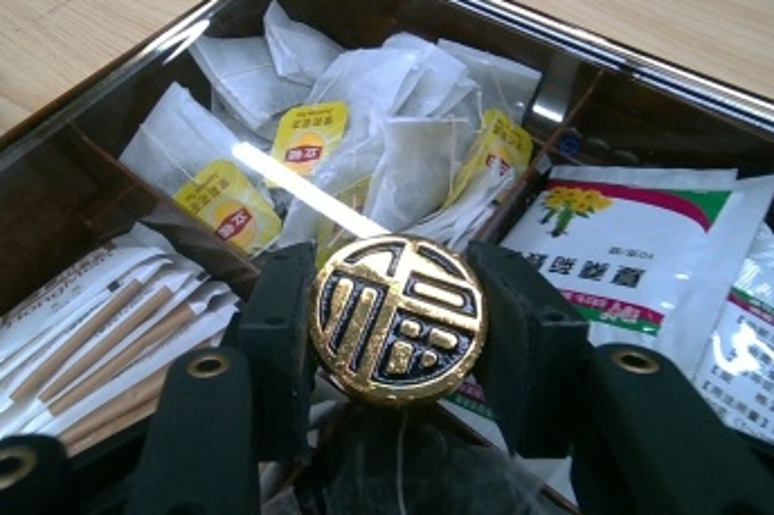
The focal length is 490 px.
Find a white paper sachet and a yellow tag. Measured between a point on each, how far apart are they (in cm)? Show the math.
White paper sachet: pixel (259, 93), depth ≈ 17.4 cm
Yellow tag: pixel (311, 131), depth ≈ 16.3 cm
Gap in the image plane ≈ 2.5 cm
Depth gap = 17.4 − 16.3 = 1.1 cm
Distance = √(gap in the image plane² + depth gap²) = √(2.5² + 1.1²) = 2.7 cm
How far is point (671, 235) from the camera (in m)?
0.14
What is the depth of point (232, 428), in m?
0.06
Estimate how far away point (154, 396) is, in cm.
12.2
